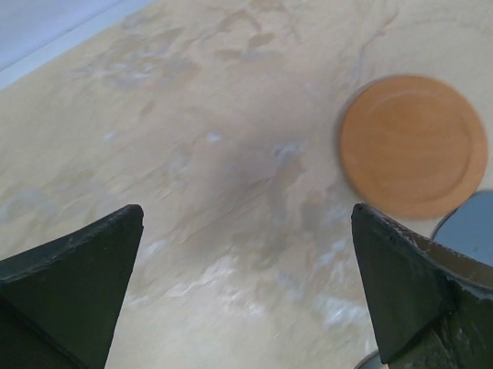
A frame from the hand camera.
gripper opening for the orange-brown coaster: 92mm.
